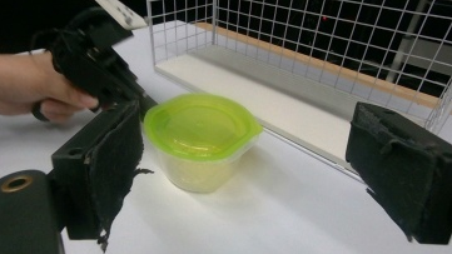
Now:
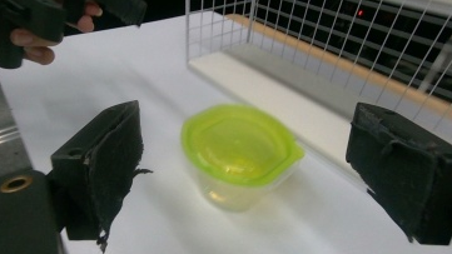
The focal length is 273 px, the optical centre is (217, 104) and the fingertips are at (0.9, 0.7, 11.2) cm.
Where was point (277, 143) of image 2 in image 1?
[237, 123]
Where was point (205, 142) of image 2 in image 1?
[170, 127]
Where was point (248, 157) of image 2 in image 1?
[210, 136]
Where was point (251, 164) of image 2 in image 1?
[212, 143]
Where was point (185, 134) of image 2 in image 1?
[150, 121]
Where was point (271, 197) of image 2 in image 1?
[237, 176]
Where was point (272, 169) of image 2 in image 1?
[232, 144]
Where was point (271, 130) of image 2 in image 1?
[231, 113]
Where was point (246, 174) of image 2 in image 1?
[207, 151]
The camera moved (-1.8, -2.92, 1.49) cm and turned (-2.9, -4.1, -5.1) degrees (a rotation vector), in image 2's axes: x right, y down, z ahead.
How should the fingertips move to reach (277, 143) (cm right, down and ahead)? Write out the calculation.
Match in image 1: (237, 123)
Lens distortion: small
Corrected for the turn = (237, 123) rotated by (2.9, 4.1, 5.1) degrees = (256, 112)
Parallax in y = 112 - 143 = -31 px
Pixels from centre = 112 - 104 = 8 px
Depth = (focal length · move down - pixels from centre · move ahead) / parallax = (273 · (-2.92) - 8 · 1.49) / (-31) = (-797.16 - 11.92) / (-31) = -809.08 / (-31) = 26.1 cm
Right of the camera = (x - centre x) · depth / focal length = (277 - 217) · 26.1 / 273 = 5.7 cm
Down from the camera = (y - centre y) · depth / focal length = (143 - 104) · 26.1 / 273 = 3.7 cm
Offset = (right, down, depth) - fingertips = (5.7, 3.7, 26.1) - (0.9, 0.7, 11.2) = (4.8, 3.0, 14.9) cm
Between the fingers? no
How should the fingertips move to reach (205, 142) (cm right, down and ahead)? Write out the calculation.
Match in image 1: (170, 127)
Lens distortion: small
Corrected for the turn = (170, 127) rotated by (2.9, 4.1, 5.1) degrees = (189, 110)
Parallax in y = 110 - 142 = -32 px
Pixels from centre = 110 - 104 = 6 px
Depth = (focal length · move down - pixels from centre · move ahead) / parallax = (273 · (-2.92) - 6 · 1.49) / (-32) = (-797.16 - 8.94) / (-32) = -806.1 / (-32) = 25.2 cm
Right of the camera = (x - centre x) · depth / focal length = (205 - 217) · 25.2 / 273 = -1.1 cm
Down from the camera = (y - centre y) · depth / focal length = (142 - 104) · 25.2 / 273 = 3.5 cm
Offset = (right, down, depth) - fingertips = (-1.1, 3.5, 25.2) - (0.9, 0.7, 11.2) = (-2.0, 2.8, 14.0) cm
Between the fingers? no
